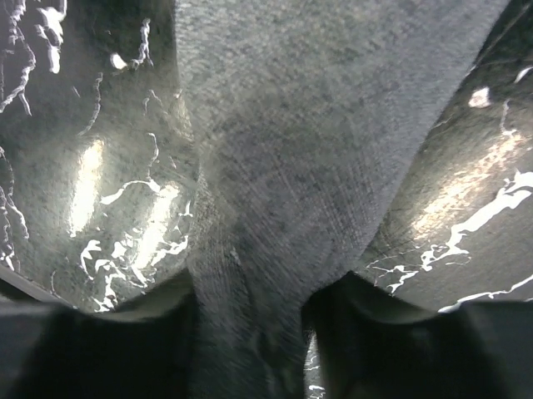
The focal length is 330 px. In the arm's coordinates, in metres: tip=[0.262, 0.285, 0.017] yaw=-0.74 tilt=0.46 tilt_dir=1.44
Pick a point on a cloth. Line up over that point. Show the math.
Cloth: pixel (315, 97)
Going straight down, the gripper lands at: (271, 233)
Offset right in the image ~ 0.022 m
Offset up in the image ~ 0.070 m
Image right, in the arm's axes = (cos(yaw), sin(yaw)) = (cos(-0.74), sin(-0.74)) = (0.738, -0.674)
Image up, in the arm's axes = (-sin(yaw), cos(yaw)) = (0.674, 0.738)
Move = offset right * image right + offset up * image up = 0.022 * (0.738, -0.674) + 0.070 * (0.674, 0.738) = (0.063, 0.037) m
Goal = tip + move = (0.262, 0.285) + (0.063, 0.037) = (0.325, 0.322) m
Length of the move = sqrt(0.063**2 + 0.037**2) = 0.073 m
Lined up already (within 0.02 m)? 0.073 >= 0.02, so no
